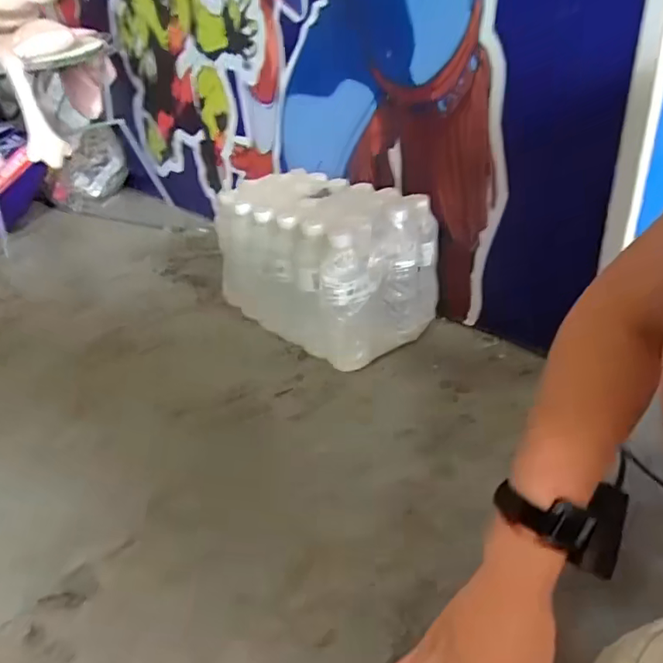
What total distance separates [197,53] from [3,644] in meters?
1.239

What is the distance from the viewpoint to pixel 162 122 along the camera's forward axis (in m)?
1.582

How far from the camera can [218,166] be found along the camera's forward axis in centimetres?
141.1

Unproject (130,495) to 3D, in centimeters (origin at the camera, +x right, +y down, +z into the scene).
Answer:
(-24.2, 19.7, 65.2)

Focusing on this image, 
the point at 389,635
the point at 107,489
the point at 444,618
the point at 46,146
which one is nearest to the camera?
the point at 444,618

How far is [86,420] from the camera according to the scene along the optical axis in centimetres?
80.2

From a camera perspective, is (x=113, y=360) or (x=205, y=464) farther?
(x=113, y=360)

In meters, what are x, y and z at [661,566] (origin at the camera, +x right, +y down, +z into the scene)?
(0.312, 0.222, 0.512)

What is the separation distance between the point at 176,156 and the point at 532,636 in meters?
1.491

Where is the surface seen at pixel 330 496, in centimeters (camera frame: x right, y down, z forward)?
(-0.1, 19.3, 63.6)

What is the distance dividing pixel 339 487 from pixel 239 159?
2.882ft

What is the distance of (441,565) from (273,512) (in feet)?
0.635

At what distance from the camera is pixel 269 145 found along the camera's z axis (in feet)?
4.081

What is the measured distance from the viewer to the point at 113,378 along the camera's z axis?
2.890ft

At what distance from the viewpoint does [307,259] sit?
792 millimetres

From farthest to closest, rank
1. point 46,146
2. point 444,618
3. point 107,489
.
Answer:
point 46,146
point 107,489
point 444,618

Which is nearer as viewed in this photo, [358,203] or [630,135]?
[630,135]

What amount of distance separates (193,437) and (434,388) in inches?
13.50

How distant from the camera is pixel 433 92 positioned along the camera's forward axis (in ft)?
2.555

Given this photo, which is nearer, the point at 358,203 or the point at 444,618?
the point at 444,618

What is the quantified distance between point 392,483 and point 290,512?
4.88 inches

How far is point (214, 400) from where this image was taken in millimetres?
788

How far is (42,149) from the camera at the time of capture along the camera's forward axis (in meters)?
1.071
